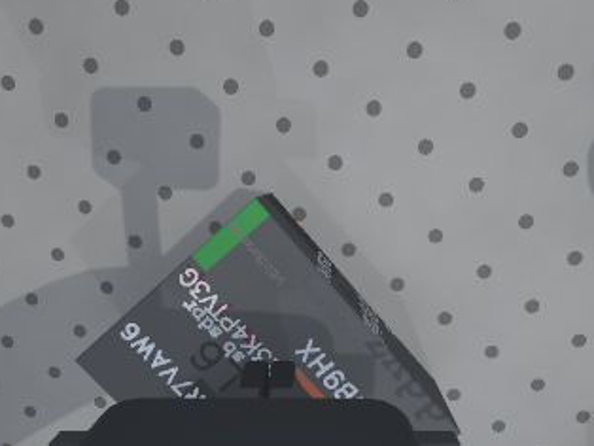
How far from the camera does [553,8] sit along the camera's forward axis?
17.1cm

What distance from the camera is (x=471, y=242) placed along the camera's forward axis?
0.603ft

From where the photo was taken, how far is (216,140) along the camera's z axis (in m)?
0.19

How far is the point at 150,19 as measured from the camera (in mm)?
186

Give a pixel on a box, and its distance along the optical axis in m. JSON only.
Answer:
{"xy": [265, 320], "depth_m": 0.151}

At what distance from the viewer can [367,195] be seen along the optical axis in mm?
186

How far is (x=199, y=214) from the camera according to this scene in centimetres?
19.3
